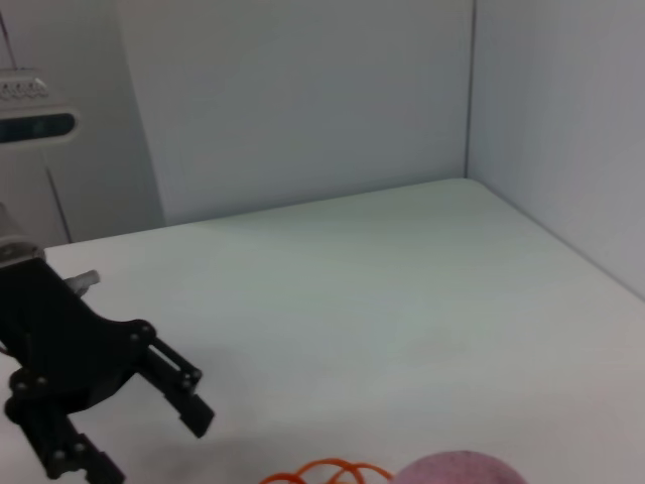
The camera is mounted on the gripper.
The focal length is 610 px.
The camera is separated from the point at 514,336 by 50.4 cm.
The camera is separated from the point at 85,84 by 92.1 cm.
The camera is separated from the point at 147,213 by 104.1 cm.
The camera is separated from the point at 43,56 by 89.3 cm.
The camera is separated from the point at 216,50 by 66.0 cm.
